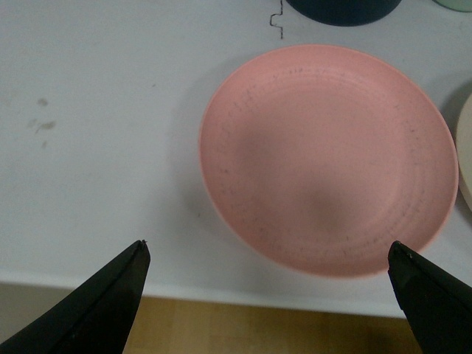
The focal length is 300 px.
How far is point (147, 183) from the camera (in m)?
0.276
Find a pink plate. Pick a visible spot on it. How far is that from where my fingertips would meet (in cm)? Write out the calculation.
Where the fingertips would meet: pixel (261, 243), depth ≈ 10.2 cm
Pink plate: pixel (328, 158), depth ≈ 28.1 cm
Forward = object depth - fingertip depth = 28.1 - 10.2 = 17.9 cm
Right of the fingertips ≈ 8.0 cm
Down from the fingertips ≈ -4.3 cm
Straight-line distance = sqrt(forward^2 + right^2 + down^2) = sqrt(17.9^2 + 8.0^2 + (-4.3)^2) = 20.1 cm
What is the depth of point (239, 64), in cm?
32.6
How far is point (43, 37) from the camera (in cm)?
34.0
